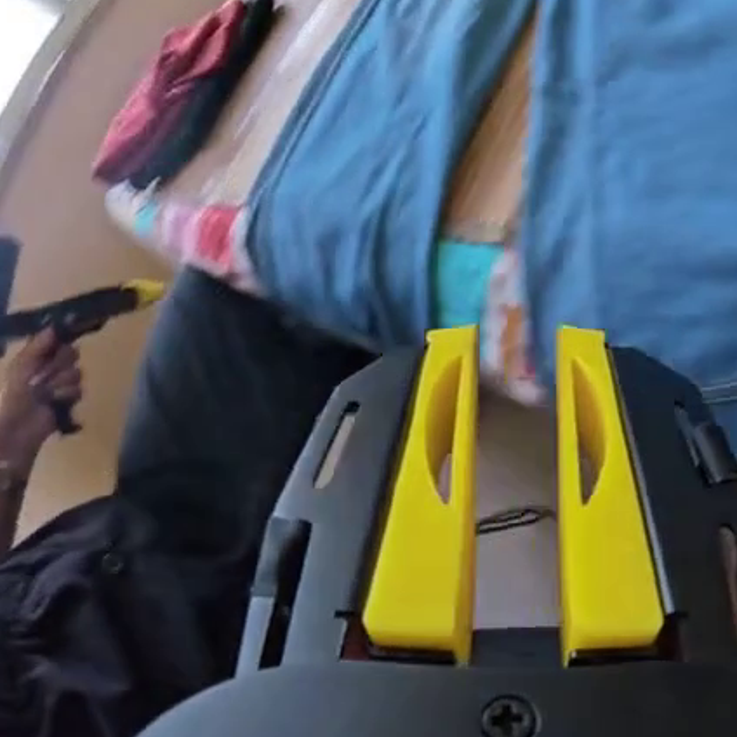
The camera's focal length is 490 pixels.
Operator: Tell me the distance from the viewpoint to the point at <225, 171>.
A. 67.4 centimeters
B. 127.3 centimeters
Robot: A
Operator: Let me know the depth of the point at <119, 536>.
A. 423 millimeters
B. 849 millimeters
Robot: A
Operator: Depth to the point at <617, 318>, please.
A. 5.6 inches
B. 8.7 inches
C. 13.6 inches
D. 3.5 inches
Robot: B
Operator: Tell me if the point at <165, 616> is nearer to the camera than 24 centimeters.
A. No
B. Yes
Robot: A
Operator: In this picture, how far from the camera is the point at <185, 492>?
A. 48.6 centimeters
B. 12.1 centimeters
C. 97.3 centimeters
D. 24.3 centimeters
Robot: A
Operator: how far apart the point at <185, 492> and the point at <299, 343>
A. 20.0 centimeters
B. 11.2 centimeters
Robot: A
